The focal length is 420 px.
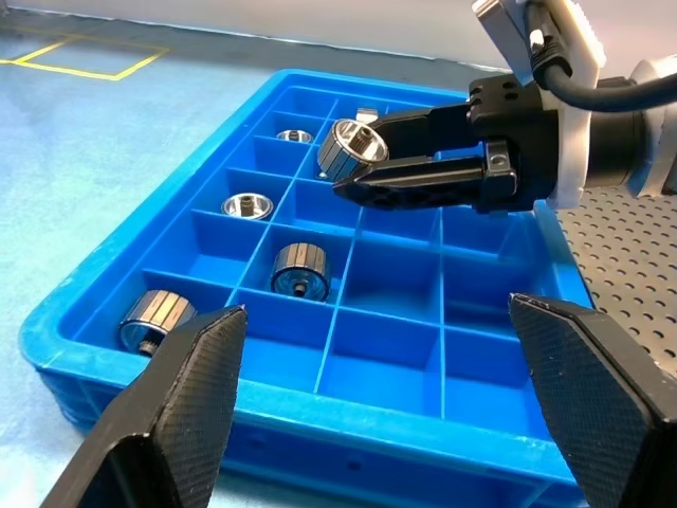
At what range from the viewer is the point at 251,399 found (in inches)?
5.41

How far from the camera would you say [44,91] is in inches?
17.53

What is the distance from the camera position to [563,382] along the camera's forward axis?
8.2 centimetres

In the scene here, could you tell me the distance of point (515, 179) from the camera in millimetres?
182

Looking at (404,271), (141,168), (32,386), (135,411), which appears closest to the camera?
(135,411)

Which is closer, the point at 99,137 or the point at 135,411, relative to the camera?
the point at 135,411

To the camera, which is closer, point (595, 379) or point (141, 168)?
point (595, 379)

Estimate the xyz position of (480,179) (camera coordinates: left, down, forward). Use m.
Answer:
(-0.064, -0.036, 0.192)

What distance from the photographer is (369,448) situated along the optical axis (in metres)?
0.13

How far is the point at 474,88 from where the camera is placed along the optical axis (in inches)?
8.19

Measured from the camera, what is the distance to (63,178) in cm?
32.6

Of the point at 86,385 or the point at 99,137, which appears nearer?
the point at 86,385

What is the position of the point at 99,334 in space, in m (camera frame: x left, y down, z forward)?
(0.102, 0.033, 0.176)

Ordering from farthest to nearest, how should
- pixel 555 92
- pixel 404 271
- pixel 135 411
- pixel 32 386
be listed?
pixel 404 271
pixel 32 386
pixel 555 92
pixel 135 411

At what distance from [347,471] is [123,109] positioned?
0.43m

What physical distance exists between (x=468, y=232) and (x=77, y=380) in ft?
0.78

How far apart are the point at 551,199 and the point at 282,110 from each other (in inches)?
10.21

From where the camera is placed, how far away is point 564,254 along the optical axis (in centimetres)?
22.0

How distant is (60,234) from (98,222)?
0.03 meters

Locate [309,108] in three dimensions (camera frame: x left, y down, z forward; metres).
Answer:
(0.031, -0.146, 0.406)

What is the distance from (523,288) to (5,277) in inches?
11.89

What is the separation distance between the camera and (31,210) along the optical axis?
0.29m

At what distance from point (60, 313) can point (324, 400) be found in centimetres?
10.6
